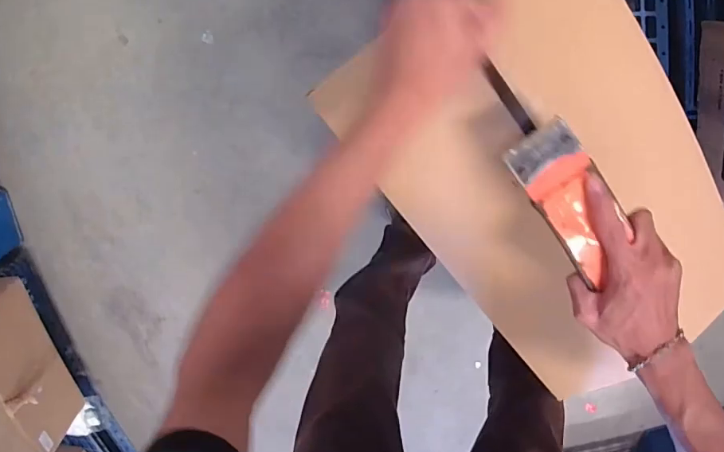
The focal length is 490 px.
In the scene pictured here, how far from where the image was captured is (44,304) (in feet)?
4.608

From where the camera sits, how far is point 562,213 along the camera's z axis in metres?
0.340

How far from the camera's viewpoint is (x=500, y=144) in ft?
1.374

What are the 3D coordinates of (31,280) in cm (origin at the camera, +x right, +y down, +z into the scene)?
(-110.7, 19.1, 135.4)

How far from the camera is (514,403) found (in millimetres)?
714

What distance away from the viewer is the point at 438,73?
33.6 centimetres

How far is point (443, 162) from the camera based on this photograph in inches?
17.71

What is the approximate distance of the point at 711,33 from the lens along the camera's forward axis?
65.7 centimetres

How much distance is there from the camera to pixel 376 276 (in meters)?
0.831

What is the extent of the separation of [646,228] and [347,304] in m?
0.516

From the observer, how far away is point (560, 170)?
341 mm

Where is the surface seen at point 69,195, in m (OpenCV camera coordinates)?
(-0.833, -0.073, 1.207)

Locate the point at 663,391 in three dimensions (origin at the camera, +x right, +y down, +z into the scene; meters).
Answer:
(0.240, 0.139, 0.327)
